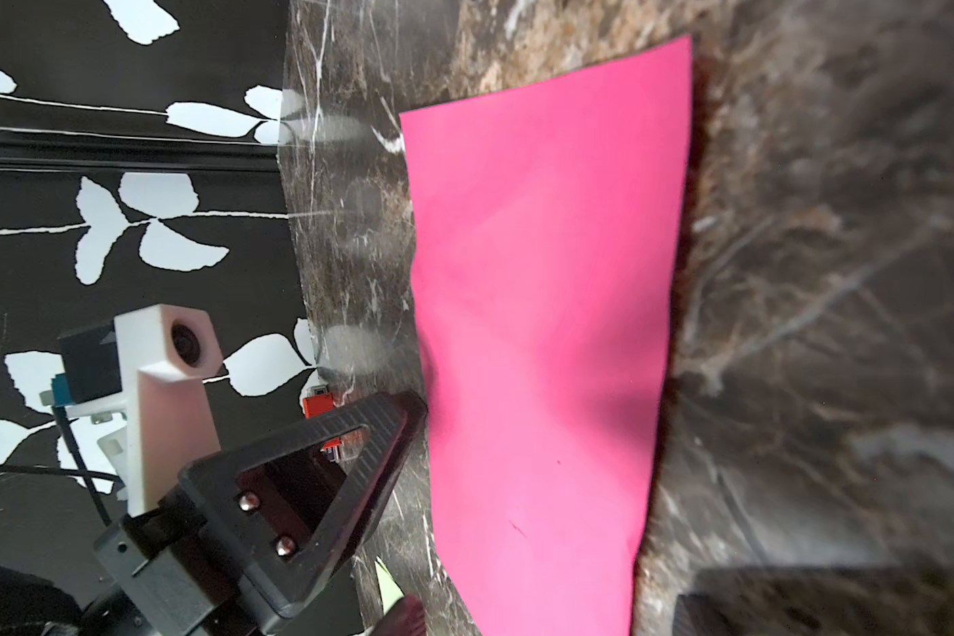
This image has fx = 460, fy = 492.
you're the gripper. is the pink sheet at (546, 171) less than 40 millimeters from your fingertips? Answer yes or no.
Answer:
No.
